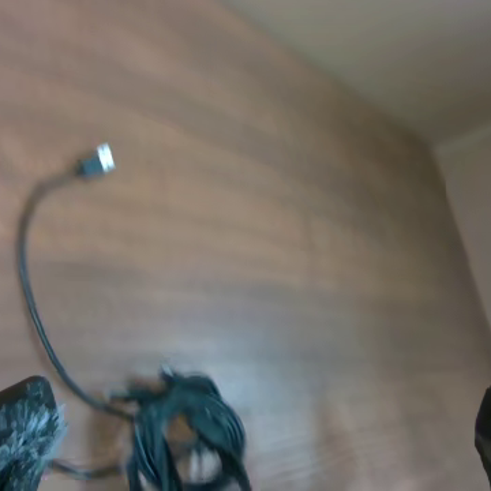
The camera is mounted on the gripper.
> How big is the sideways gap from the hand to the plug at (97,165), and which way?
13.7 cm left
> What distance separates the plug at (97,165) from the camera?
approx. 34.5 cm
